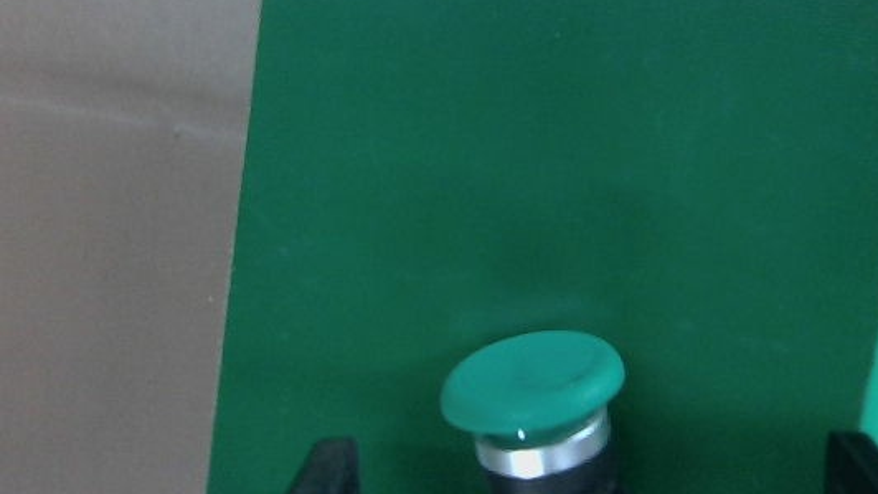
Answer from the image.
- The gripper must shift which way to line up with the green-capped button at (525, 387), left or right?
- left
